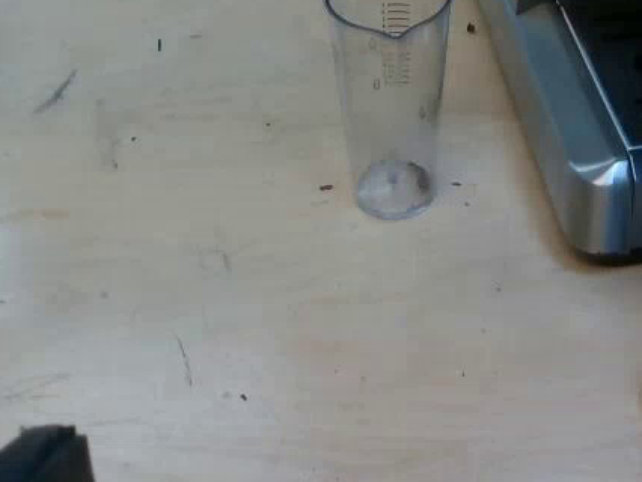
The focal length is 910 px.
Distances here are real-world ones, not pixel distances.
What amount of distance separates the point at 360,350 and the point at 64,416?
12.7 centimetres

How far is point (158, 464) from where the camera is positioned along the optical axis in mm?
362

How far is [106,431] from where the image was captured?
1.228 feet

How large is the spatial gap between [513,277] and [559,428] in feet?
0.26

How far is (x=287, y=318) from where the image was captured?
0.41m

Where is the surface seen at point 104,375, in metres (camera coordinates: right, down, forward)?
(-0.092, 0.058, 0.393)

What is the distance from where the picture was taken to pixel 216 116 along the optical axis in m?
0.50

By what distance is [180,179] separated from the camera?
47.0 cm

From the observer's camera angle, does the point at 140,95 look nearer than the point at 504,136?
No

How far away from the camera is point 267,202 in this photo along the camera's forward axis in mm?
454

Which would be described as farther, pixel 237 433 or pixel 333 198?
pixel 333 198

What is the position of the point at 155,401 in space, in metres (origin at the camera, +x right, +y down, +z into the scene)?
(-0.069, 0.067, 0.382)

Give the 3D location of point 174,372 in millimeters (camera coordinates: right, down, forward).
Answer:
(-63, 57, 391)

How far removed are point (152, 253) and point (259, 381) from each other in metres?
0.09

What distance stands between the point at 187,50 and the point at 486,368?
273mm

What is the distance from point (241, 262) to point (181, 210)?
0.05 metres

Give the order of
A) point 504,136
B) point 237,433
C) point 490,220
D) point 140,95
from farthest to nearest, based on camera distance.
point 140,95 > point 504,136 > point 490,220 > point 237,433

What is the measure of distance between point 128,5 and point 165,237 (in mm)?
200

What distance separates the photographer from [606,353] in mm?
380

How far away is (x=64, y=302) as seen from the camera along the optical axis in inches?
16.61

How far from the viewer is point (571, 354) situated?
0.38m

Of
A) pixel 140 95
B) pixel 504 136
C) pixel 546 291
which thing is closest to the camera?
pixel 546 291

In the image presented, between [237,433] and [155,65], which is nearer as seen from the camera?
[237,433]
